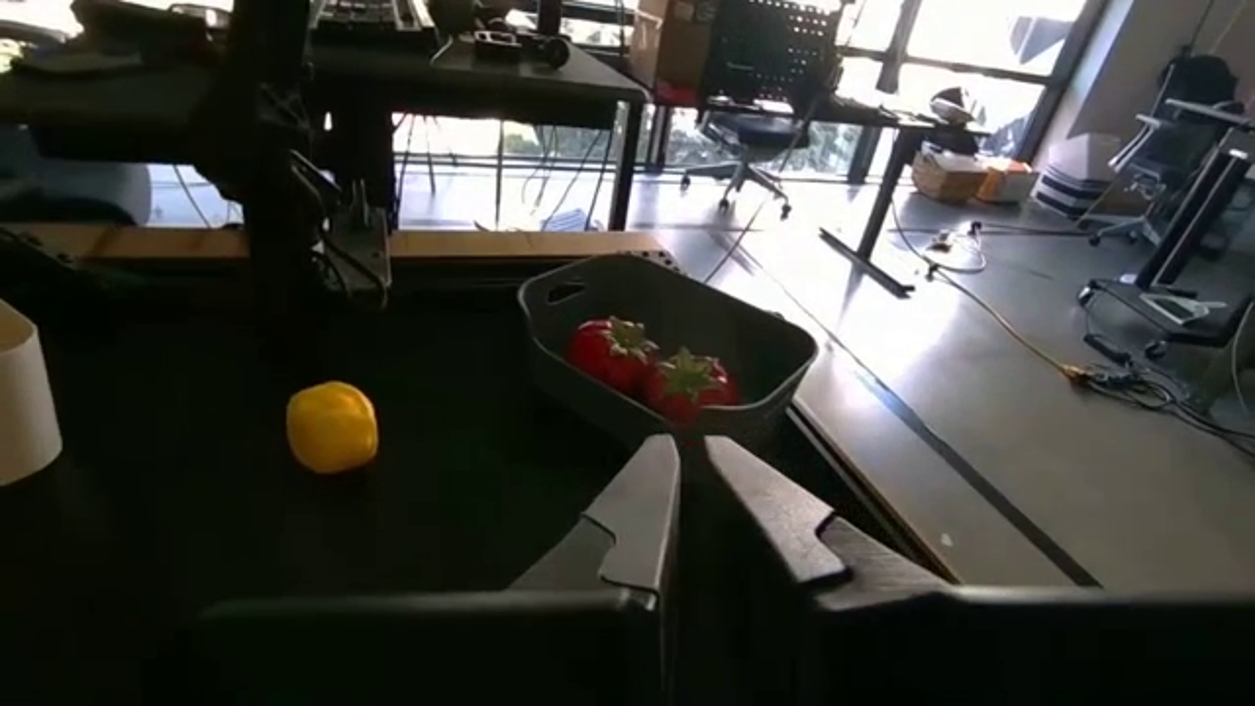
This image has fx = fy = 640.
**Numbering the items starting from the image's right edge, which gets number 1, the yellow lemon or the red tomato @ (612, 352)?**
The red tomato

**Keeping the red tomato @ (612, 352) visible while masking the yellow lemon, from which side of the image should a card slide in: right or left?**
Left

